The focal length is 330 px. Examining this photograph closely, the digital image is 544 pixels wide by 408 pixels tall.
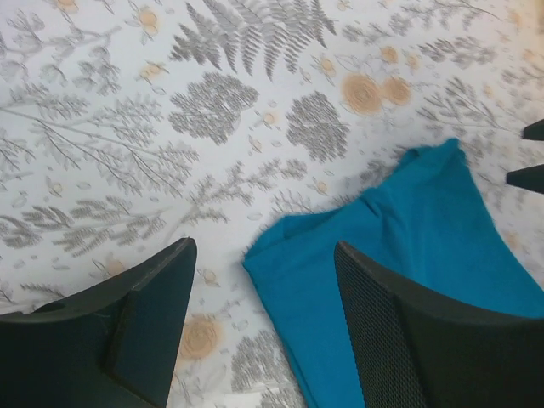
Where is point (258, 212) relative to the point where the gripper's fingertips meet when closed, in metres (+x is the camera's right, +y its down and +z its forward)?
(-0.004, -0.013, 0.111)

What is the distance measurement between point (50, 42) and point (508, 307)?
16.29 inches

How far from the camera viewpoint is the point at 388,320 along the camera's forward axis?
8.3 centimetres

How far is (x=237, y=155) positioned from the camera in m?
0.263

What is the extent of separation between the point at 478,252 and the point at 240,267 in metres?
0.206

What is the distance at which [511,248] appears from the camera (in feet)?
1.090

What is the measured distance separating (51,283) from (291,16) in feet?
0.939

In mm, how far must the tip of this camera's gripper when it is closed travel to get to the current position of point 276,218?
116

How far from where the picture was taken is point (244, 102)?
27.2 cm

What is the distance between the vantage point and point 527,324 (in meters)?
0.040

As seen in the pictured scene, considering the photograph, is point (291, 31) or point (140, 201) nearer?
point (140, 201)

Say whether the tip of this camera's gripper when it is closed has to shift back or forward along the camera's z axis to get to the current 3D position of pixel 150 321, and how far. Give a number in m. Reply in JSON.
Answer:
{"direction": "back", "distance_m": 0.054}

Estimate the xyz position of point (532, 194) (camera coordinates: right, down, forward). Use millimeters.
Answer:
(286, -14, 352)

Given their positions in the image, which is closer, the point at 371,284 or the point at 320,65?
the point at 371,284

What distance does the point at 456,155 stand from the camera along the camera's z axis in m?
0.298

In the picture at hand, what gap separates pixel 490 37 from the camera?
1.218ft

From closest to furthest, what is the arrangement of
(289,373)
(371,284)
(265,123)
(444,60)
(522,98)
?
(371,284) → (289,373) → (265,123) → (444,60) → (522,98)

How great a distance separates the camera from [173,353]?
12.1 cm

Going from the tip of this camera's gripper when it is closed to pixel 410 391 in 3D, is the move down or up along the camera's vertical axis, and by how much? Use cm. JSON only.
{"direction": "down", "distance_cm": 2.2}

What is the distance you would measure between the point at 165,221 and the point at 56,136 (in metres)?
0.094

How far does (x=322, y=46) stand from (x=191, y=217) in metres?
0.196

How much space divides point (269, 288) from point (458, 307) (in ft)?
0.561

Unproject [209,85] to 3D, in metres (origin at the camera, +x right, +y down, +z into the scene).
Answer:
(-0.045, -0.097, 0.265)

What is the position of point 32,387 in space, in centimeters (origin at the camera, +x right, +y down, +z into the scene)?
(-3.8, 2.9, 5.4)

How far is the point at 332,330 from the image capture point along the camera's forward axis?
24.5cm

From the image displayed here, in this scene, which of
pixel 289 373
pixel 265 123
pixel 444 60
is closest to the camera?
pixel 289 373

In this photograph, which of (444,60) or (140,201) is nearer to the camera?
(140,201)
